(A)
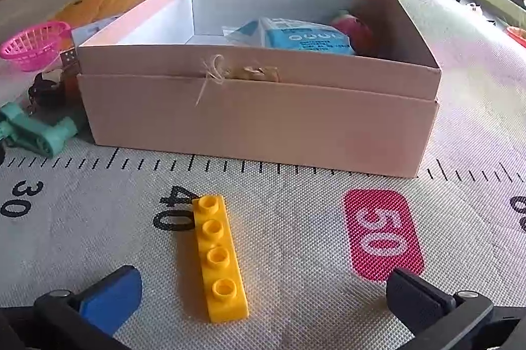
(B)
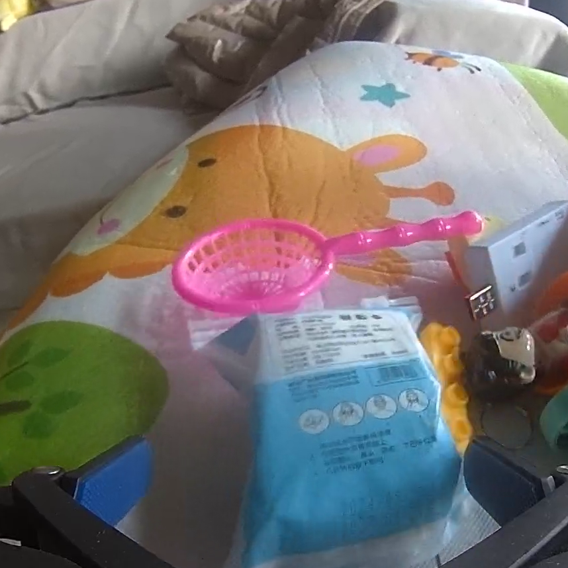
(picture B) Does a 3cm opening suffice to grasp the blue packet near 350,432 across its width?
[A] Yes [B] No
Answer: B
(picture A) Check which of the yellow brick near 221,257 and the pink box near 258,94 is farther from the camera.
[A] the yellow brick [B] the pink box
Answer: B
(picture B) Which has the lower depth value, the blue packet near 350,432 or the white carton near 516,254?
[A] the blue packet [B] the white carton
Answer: A
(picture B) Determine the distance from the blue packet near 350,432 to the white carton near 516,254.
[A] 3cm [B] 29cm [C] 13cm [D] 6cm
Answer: C
